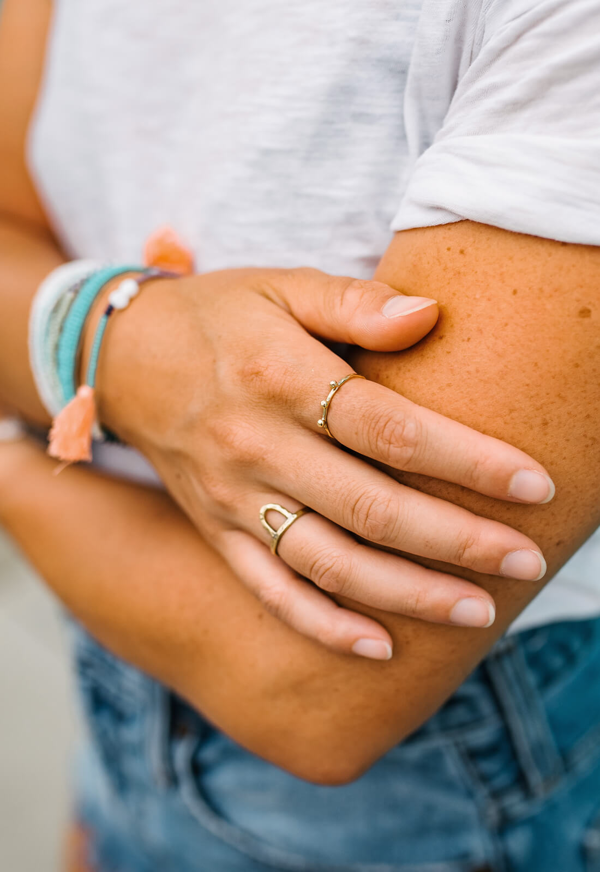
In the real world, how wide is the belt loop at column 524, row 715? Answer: Roughly 1.5 cm.
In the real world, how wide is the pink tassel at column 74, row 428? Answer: Roughly 1.3 cm.
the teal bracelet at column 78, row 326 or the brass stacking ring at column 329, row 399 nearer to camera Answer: The brass stacking ring is closest.
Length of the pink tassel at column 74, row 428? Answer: Roughly 2.5 cm at its longest.
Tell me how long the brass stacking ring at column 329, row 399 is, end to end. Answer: Somewhere around 1.6 cm.
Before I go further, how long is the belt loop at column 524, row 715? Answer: That's around 5.5 cm.
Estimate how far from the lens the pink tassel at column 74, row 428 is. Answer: That's 27.2 cm.
